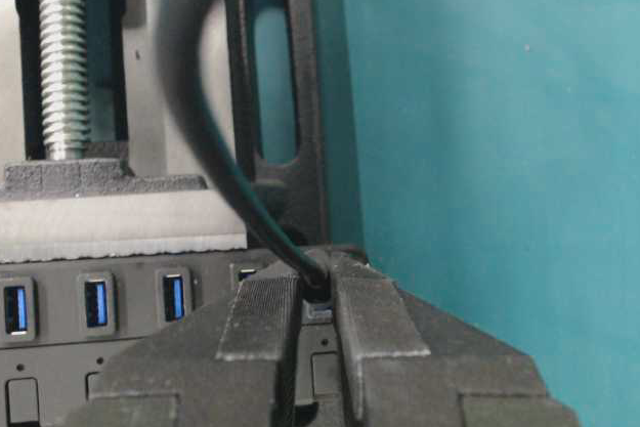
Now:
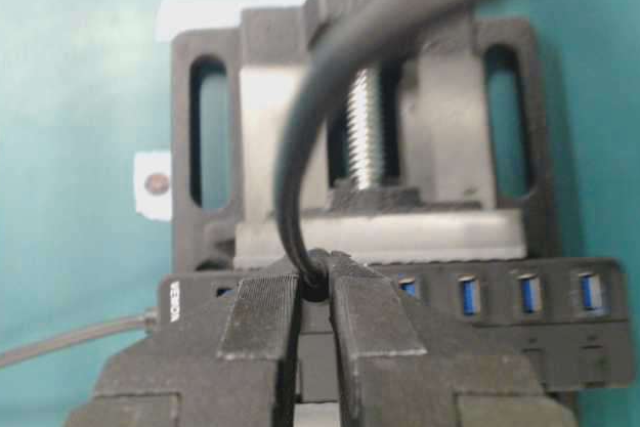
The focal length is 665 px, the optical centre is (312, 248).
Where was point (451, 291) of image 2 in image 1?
[153, 291]
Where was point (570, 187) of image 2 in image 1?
[347, 151]
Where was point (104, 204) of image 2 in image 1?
out of view
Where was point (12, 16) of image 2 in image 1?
out of view
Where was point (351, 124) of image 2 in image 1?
[44, 75]
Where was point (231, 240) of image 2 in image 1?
out of view
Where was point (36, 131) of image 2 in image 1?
out of view
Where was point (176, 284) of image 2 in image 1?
out of view
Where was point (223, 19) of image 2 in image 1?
out of view
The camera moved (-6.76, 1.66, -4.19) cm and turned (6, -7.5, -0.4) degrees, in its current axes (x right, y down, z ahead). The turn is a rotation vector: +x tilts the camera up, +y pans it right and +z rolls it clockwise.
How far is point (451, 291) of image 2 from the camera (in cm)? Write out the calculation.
Match in image 1: (153, 291)
Lens distortion: small
With the camera's turn undone = (153, 291) rotated by (-6, 7.5, 0.4) degrees = (241, 359)
Disparity in x = 241 - 451 = -210 px
Pixels from centre = 241 - 312 = -71 px
Depth = (focal length * move right - pixels from centre * move ahead) / disparity = (665 * (-6.76) - (-71) * (-4.19)) / (-210) = (-4495.4 - 297.49) / (-210) = -4792.89 / (-210) = 22.8 cm
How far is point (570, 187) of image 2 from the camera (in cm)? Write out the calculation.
Match in image 1: (347, 151)
Lens distortion: small
With the camera's turn undone = (347, 151) rotated by (-6, 7.5, 0.4) degrees = (435, 221)
Disparity in x = 435 - 570 = -135 px
Pixels from centre = 435 - 312 = 123 px
Depth = (focal length * move right - pixels from centre * move ahead) / disparity = (665 * (-6.76) - 123 * (-4.19)) / (-135) = (-4495.4 - (-515.37)) / (-135) = -3980.03 / (-135) = 29.5 cm
